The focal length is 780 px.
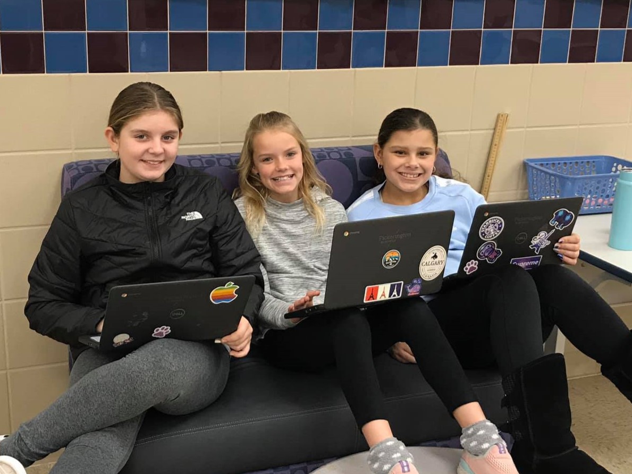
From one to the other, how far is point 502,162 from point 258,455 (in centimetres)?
141

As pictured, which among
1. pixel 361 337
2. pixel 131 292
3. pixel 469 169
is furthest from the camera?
pixel 469 169

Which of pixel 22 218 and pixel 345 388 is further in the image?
pixel 22 218

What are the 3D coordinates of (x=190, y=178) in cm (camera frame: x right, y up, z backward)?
(-31, 14, -193)

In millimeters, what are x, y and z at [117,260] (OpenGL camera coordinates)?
(-464, -55, -1815)

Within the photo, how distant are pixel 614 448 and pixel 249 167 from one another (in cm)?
145

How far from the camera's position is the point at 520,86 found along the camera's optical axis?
262cm

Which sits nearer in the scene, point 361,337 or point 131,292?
point 131,292

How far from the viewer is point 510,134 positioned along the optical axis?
2653mm

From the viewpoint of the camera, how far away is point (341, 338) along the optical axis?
5.80 ft

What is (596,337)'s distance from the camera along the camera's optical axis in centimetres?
187

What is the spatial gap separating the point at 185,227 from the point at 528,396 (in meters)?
0.89

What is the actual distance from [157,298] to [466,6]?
1496 mm

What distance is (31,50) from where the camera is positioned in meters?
2.03

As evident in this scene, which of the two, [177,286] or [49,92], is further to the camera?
[49,92]

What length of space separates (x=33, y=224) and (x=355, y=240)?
1015 millimetres

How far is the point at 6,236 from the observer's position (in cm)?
214

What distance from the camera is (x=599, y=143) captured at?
2789mm

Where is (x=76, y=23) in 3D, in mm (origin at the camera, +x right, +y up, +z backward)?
(-635, 566, -2054)

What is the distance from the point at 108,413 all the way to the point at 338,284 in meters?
0.55

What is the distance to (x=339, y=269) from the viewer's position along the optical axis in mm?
1657

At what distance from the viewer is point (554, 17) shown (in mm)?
2597

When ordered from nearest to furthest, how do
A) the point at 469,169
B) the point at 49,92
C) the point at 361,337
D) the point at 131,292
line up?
the point at 131,292
the point at 361,337
the point at 49,92
the point at 469,169
